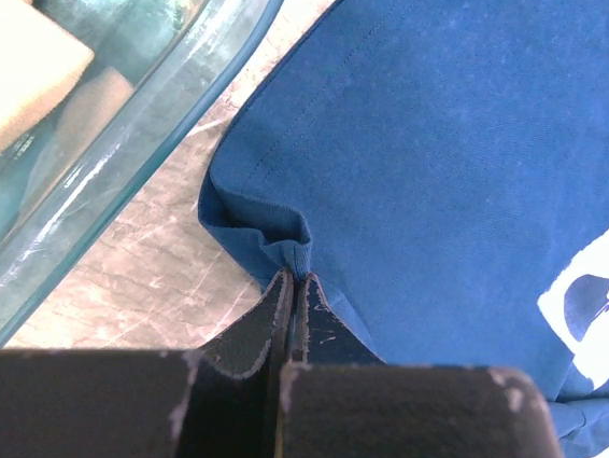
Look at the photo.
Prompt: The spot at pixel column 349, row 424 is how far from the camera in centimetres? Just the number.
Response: 3.0

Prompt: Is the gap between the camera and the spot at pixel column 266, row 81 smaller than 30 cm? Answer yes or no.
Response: Yes.

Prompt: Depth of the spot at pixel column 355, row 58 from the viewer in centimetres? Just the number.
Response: 19.1

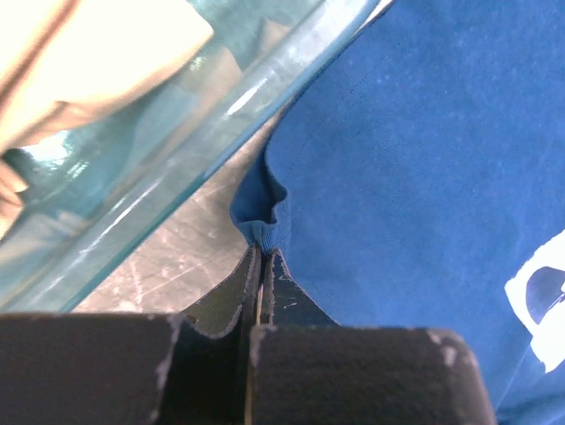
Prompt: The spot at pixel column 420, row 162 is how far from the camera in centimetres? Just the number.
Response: 24.2

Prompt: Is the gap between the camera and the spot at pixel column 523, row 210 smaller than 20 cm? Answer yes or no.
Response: No.

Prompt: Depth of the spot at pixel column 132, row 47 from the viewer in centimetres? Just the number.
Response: 12.7

